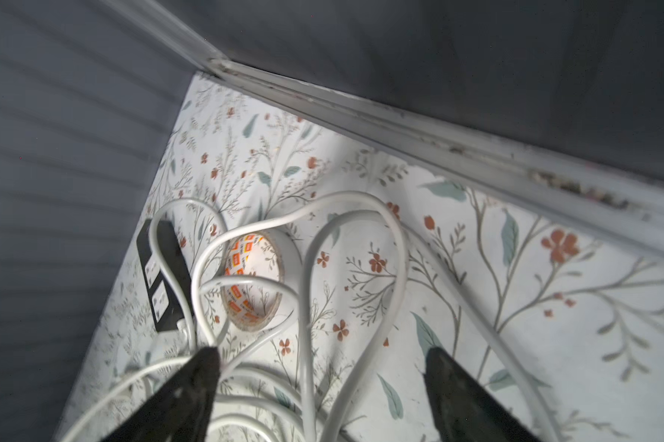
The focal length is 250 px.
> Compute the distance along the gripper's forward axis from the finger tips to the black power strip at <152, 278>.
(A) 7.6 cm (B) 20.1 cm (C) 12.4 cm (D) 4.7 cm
B
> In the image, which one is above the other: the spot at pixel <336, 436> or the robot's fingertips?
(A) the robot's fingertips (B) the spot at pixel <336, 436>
A
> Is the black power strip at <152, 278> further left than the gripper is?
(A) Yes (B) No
A
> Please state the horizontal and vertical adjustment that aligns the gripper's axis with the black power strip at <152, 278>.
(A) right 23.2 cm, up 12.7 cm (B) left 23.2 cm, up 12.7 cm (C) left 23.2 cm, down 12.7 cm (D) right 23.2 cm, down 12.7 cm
C
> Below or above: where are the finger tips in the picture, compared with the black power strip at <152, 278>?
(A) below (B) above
A
